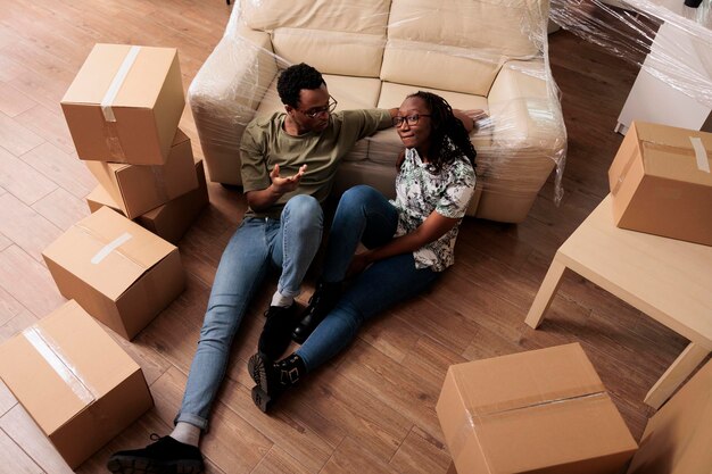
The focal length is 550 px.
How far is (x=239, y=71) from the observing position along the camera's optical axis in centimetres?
204

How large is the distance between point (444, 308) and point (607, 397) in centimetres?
71

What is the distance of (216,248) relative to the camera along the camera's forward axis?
6.86 ft

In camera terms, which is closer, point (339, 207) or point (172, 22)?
point (339, 207)

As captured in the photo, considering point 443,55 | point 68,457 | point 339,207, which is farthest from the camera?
point 443,55

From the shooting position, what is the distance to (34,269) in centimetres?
195

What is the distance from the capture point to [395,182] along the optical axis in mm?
2102

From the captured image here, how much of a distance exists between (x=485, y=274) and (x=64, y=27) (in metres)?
2.70

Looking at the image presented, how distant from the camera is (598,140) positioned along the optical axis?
8.98 feet

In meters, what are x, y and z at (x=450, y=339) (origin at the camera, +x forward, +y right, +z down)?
(1.88, 0.32, 0.35)

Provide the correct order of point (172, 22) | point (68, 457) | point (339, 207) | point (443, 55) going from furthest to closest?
1. point (172, 22)
2. point (443, 55)
3. point (339, 207)
4. point (68, 457)

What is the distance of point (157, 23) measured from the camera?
321cm

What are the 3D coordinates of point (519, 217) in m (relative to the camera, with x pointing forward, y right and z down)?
(2.17, 0.64, -0.08)

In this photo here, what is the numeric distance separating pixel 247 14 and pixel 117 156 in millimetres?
876

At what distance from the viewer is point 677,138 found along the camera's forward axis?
5.48 feet

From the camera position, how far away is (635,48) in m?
2.12

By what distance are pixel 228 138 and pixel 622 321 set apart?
5.16 feet

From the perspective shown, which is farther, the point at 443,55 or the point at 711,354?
the point at 443,55

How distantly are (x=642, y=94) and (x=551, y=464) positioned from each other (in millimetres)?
2020

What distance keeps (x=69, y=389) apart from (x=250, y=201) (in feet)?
2.47

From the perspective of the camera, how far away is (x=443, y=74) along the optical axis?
222 centimetres

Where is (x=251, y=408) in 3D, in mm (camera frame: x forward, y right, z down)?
(1658, -312, 514)

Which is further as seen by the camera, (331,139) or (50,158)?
(50,158)
